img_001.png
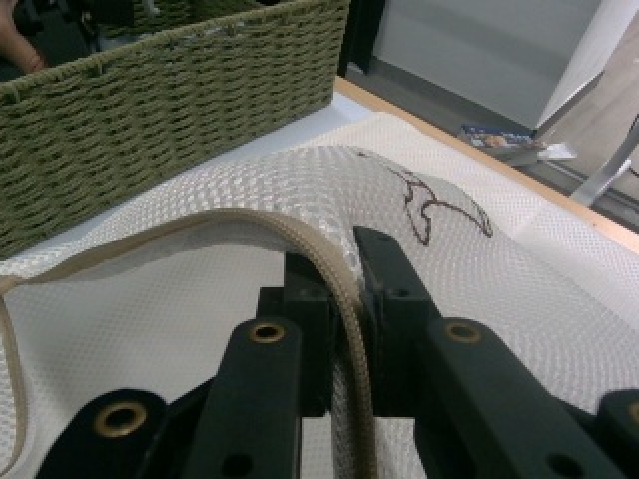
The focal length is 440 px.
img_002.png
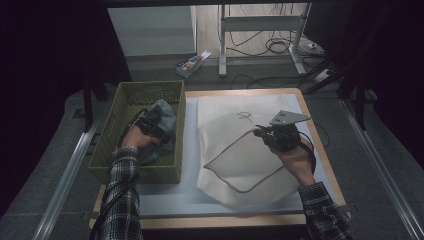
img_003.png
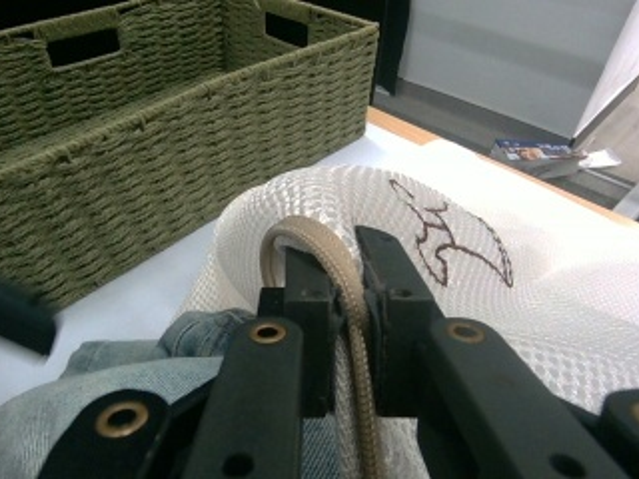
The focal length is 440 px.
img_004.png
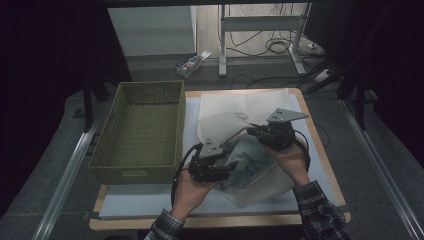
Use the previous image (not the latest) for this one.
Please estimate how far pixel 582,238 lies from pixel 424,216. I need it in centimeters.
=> Roughly 22.7 cm in a straight line.
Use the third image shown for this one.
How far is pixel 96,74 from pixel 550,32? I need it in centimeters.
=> My estimate is 141.7 cm.
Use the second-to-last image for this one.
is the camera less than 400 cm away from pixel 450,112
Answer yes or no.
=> yes
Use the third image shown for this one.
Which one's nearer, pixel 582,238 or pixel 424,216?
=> That's pixel 424,216.
